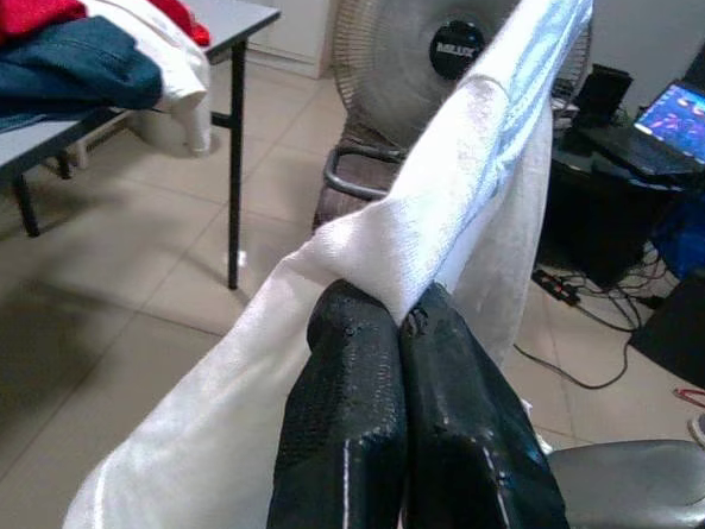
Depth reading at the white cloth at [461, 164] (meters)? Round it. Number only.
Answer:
0.09
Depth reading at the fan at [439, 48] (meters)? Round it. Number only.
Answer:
0.87
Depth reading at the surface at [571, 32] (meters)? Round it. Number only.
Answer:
0.13
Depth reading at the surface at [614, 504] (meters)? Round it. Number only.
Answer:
0.36
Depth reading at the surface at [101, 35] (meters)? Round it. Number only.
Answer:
0.43
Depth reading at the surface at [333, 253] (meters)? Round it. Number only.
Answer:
0.09
